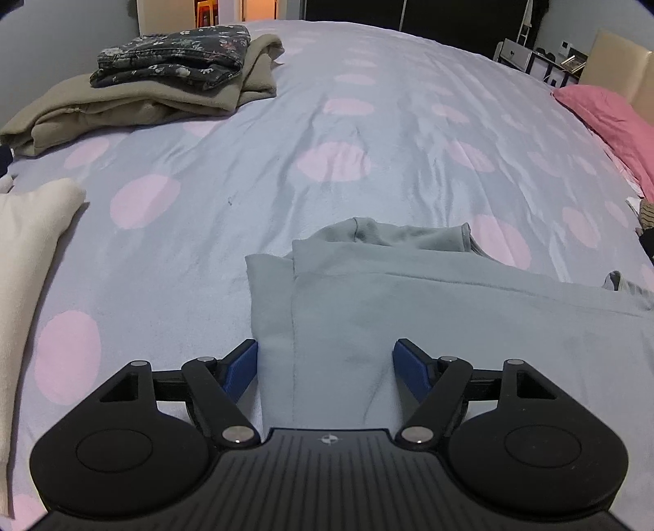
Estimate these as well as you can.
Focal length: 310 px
[request] Say the depth of point (102, 197). Measure in inches.
[reply] Roughly 8.9 inches.
[request] Find the depth of point (403, 257). Measure in inches.
[reply] Point (403, 257) sits about 7.7 inches away.
[request] Can you tell if point (431, 112) is closer to the camera than point (174, 81)?
[reply] no
[request] How far back from the lens is point (293, 484) (inches)?
[reply] 1.8 inches from the camera.
[request] how far away is point (184, 290) from the camera in this shot
Measure in inches.
[reply] It's about 7.2 inches away.
[request] Guess how far point (101, 319) is from the lens. Measure in inches.
[reply] Its depth is about 6.4 inches.
